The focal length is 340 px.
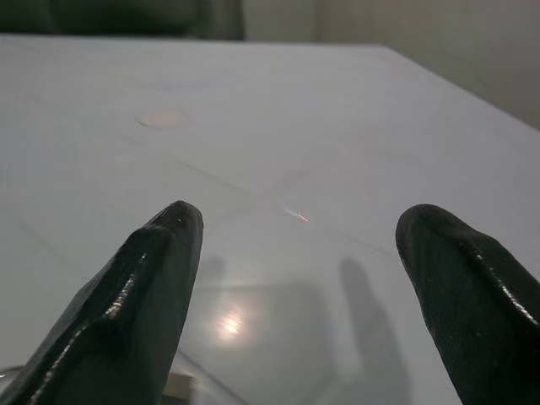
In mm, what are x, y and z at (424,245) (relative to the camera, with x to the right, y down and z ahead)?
(40, 12, 86)

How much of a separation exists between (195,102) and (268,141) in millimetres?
128

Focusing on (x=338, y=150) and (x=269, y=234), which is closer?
(x=269, y=234)

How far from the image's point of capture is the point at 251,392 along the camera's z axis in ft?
0.446

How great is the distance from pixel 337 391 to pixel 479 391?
8.2 cm

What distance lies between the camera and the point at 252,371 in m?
0.143

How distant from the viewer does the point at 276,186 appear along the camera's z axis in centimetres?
25.9

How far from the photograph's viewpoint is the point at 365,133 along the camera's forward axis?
0.345 m

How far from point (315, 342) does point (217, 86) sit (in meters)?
0.377

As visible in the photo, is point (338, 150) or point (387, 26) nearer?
point (338, 150)

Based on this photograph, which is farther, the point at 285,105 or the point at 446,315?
the point at 285,105

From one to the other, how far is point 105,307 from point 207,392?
0.320ft

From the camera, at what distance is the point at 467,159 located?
30.8 centimetres

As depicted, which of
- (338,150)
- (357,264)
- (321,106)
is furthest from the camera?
(321,106)

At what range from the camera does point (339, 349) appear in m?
0.151

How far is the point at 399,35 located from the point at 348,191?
0.757 metres

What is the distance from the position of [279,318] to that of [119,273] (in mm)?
114

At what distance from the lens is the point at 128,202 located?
0.776 ft

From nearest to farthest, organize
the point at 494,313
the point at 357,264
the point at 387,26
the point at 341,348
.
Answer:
the point at 494,313 → the point at 341,348 → the point at 357,264 → the point at 387,26

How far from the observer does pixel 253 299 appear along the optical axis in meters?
0.172

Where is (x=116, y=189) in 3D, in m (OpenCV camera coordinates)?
(-0.109, -0.006, 0.248)

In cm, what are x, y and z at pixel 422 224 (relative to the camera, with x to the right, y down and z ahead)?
(4.0, 0.7, 8.9)

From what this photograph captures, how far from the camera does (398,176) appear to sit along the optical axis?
278 millimetres
